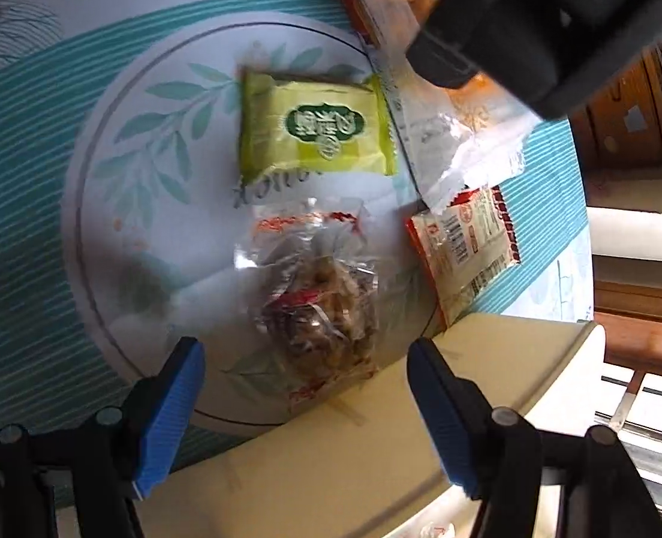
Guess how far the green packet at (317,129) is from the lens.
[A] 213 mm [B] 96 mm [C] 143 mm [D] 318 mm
C

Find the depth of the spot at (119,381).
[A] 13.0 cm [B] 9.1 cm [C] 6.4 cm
A

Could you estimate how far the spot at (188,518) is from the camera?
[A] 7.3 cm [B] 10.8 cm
B

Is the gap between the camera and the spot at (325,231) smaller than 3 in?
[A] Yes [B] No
B

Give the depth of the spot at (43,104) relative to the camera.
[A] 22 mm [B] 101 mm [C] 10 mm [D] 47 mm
B

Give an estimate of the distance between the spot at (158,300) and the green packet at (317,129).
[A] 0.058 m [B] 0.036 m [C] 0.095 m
C

